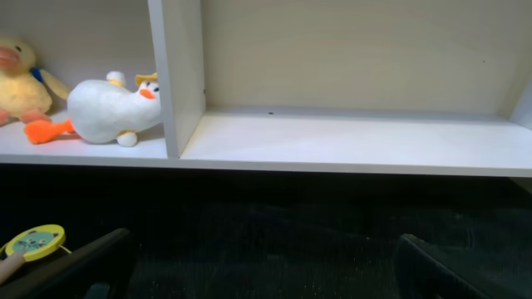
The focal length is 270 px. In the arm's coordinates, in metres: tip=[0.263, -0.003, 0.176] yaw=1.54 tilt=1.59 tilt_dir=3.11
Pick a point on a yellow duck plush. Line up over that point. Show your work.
Yellow duck plush: at (25, 95)
Going straight down, the gripper lands: below the picture
Offset right in the picture: about -0.341 m
Offset up in the picture: about 0.292 m
Picture right, in the arm's axes = (cos(yaw), sin(yaw)) = (cos(1.54), sin(1.54)) = (0.031, 1.000)
Picture up, in the arm's axes = (-sin(yaw), cos(yaw)) = (-1.000, 0.031)
Move = offset right * picture right + offset up * picture up = -0.341 * (0.031, 1.000) + 0.292 * (-1.000, 0.031) = (-0.303, -0.332) m
New position = tip + move = (0.263, -0.003) + (-0.303, -0.332) = (-0.040, -0.335) m
Length of the move = sqrt((-0.303)^2 + (-0.332)^2) = 0.449 m
Already lined up (within 0.02 m)? 0.449 >= 0.02, so no
